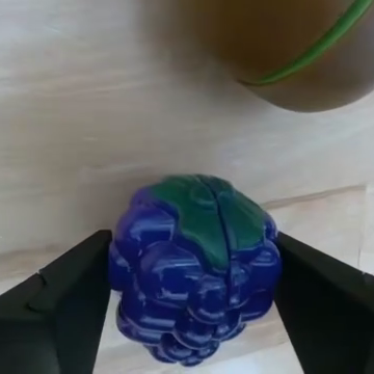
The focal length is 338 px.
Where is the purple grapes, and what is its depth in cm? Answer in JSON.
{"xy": [193, 265], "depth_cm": 8.0}
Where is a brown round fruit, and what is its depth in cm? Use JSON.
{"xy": [311, 47], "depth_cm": 7.2}
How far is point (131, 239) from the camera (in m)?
0.085
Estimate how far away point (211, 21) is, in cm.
7.5
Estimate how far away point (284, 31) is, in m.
0.070
